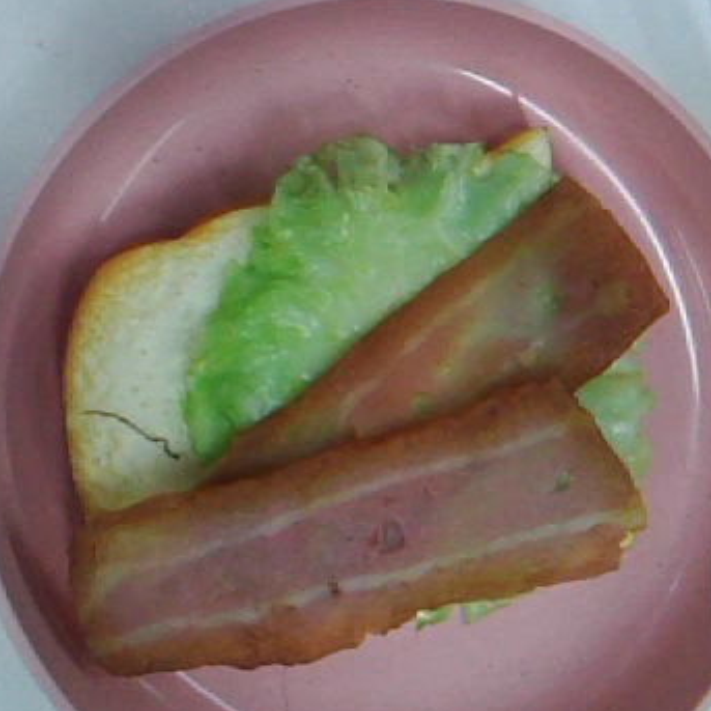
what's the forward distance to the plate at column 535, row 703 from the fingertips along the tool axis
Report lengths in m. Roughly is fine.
Looks like 0.11 m.
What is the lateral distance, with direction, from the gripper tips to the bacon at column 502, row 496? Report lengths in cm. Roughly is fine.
Estimate: 5 cm to the right.
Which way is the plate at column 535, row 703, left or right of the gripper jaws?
Right!
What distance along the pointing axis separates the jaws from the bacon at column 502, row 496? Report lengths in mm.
Around 106 mm to go.
